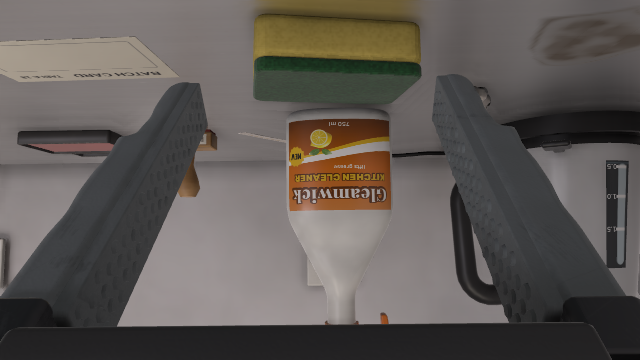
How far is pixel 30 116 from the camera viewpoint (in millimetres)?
476

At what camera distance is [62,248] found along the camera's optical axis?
0.09m

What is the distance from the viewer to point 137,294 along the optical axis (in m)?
0.79

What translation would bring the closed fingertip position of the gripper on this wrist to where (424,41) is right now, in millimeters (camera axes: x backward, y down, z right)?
(-129, -59, 67)

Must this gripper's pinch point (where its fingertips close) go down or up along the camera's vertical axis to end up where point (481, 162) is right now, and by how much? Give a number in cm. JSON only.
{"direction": "down", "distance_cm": 2.4}

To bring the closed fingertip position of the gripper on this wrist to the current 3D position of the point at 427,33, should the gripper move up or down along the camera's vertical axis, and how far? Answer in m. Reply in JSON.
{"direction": "up", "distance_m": 0.060}

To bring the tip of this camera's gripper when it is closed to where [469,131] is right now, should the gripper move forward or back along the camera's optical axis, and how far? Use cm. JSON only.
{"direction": "back", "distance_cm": 3.9}

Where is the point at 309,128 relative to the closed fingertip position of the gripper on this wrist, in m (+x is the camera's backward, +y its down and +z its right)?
(-0.284, -0.021, -0.009)

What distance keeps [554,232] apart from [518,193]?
0.043 ft

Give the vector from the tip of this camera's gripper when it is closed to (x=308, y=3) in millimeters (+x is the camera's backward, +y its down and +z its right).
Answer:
(-77, -64, -5)

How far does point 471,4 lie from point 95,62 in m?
0.25

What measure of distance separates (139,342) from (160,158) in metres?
0.07

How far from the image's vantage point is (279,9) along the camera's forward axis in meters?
0.25

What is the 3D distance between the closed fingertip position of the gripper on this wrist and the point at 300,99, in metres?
0.14

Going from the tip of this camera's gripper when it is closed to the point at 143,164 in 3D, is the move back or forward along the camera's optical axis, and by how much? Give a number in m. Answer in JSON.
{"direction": "back", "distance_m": 0.046}

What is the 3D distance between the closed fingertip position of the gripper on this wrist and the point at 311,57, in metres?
0.10

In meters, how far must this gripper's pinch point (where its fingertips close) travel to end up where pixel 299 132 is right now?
0.29

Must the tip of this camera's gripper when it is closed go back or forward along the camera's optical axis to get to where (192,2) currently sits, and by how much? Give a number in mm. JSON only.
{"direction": "forward", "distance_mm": 74}

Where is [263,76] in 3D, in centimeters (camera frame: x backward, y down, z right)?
(-25.9, -5.7, -3.1)

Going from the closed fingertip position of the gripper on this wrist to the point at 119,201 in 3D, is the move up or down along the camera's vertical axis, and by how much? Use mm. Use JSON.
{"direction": "down", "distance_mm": 33}
